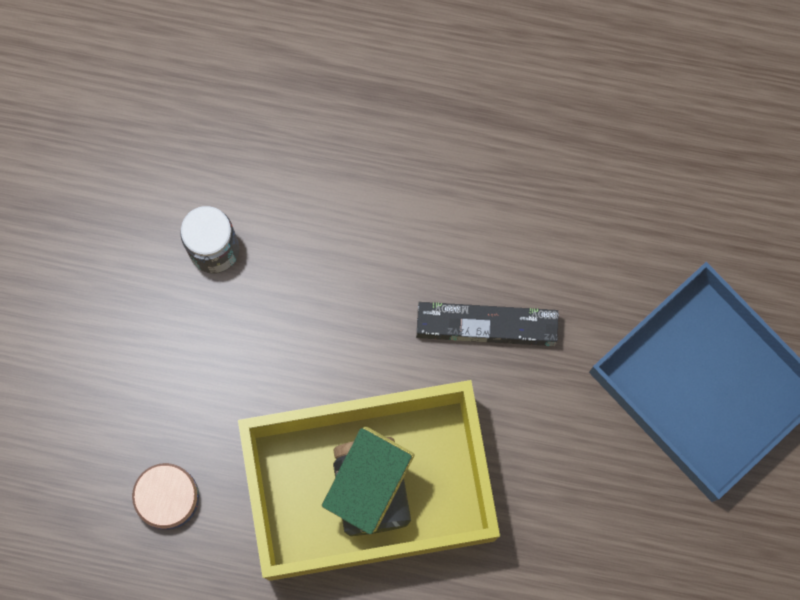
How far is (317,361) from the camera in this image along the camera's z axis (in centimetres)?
239.4

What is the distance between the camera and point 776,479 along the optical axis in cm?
236.8

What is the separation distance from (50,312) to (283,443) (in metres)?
0.362

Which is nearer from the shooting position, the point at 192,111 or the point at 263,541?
the point at 263,541

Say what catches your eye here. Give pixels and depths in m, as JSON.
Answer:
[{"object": "can", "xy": [165, 496], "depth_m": 2.324}, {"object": "bin", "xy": [706, 382], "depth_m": 2.389}]

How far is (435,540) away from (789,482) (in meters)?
0.495

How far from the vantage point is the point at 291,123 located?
2.456 metres

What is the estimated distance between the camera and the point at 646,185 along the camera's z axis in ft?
8.014

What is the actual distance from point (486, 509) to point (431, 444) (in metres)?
0.164

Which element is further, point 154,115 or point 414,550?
point 154,115

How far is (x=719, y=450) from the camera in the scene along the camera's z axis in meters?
2.372

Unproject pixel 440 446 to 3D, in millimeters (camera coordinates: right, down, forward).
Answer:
(54, 195, 2370)

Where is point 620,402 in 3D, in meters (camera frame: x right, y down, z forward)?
(0.292, 0.136, 2.367)

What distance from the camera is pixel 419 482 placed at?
7.747 ft

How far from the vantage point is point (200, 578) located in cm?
233.9

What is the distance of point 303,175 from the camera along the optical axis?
96.16 inches

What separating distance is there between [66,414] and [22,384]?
72 mm

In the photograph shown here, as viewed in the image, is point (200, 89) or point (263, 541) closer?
point (263, 541)
